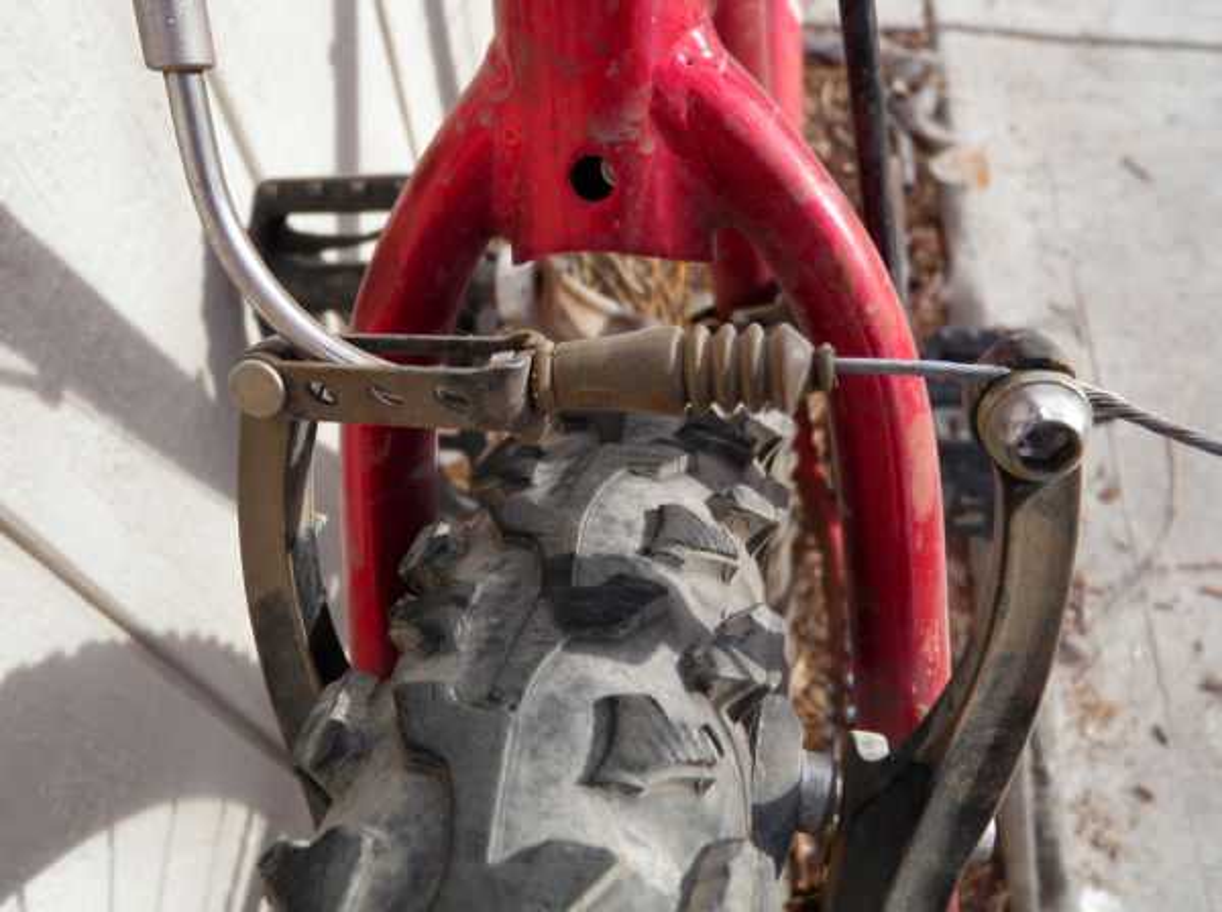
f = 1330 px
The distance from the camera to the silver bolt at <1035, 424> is 15 cm.
